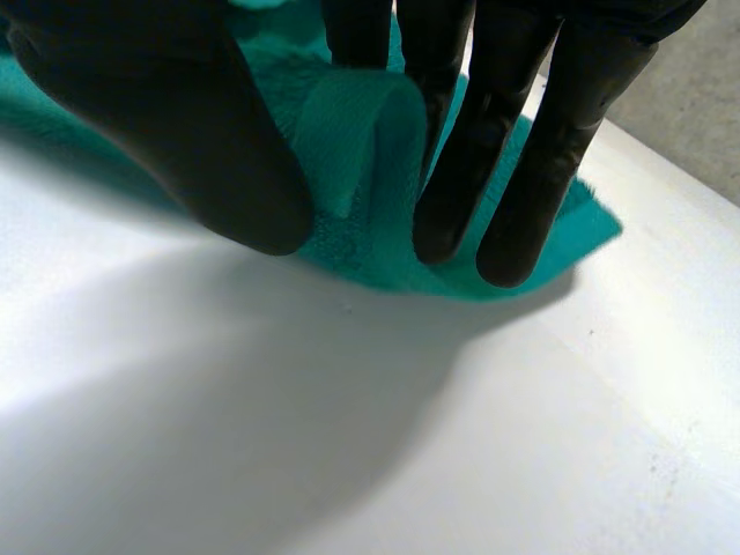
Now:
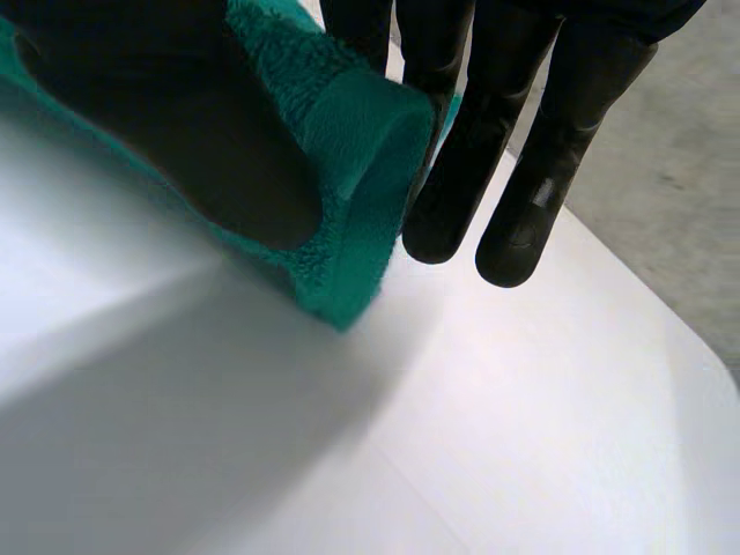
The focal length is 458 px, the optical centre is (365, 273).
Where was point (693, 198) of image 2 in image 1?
out of view
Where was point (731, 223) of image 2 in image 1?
out of view
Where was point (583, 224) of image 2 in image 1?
out of view
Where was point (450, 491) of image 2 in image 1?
out of view
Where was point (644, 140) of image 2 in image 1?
out of view
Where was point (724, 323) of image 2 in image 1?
out of view
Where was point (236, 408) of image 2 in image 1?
out of view
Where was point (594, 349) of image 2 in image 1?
out of view
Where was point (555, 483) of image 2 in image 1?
out of view
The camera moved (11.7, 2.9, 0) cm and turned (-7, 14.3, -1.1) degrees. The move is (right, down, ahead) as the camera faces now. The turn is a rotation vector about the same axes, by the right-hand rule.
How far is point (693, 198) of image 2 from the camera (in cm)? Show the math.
Match in image 1: out of view, so can't triangulate
Estimated depth ≈ 55.8 cm
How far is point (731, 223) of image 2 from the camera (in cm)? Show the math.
Match in image 1: out of view, so can't triangulate
Estimated depth ≈ 54.8 cm
